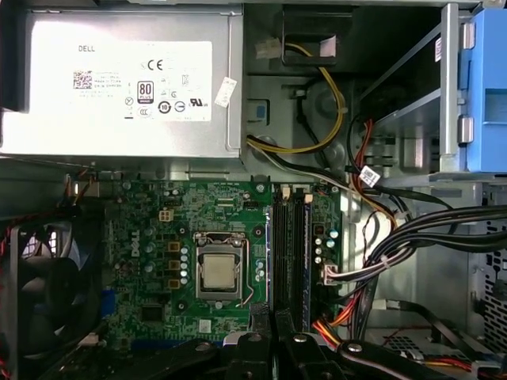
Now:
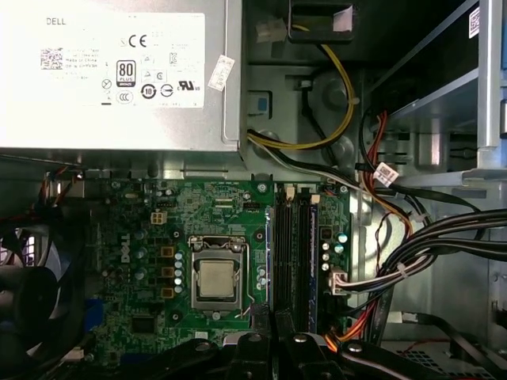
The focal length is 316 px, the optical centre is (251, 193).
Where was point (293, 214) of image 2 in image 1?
[289, 212]
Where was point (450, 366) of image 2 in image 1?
[430, 349]
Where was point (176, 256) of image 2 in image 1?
[182, 250]
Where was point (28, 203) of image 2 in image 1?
[54, 202]
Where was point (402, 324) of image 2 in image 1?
[387, 311]
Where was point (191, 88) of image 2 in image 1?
[200, 104]
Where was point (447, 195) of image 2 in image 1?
[425, 195]
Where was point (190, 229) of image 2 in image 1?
[195, 225]
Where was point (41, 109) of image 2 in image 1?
[73, 122]
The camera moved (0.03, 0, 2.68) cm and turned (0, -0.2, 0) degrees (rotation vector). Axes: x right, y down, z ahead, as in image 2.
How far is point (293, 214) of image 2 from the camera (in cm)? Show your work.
Match in image 1: (289, 212)
Lens distortion: small
Corrected for the turn = (289, 212) rotated by (0, 0.2, 0) degrees = (290, 212)
Shift in x = 290 - 293 = -3 px, too small to triangulate
Depth by eye ~ 27.6 cm
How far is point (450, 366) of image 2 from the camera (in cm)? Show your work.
Match in image 1: (430, 349)
Lens distortion: small
Corrected for the turn = (430, 349) rotated by (0, 0.2, 0) degrees = (431, 349)
Shift in x = 431 - 450 = -19 px
Pixels from centre = 431 - 251 = 180 px
Depth = (focal length * move right - pixels from centre * move ahead) / shift = (316 * 0.03 - 180 * 2.68) / (-19) = (9.48 - 482.4) / (-19) = -472.92 / (-19) = 24.9 cm
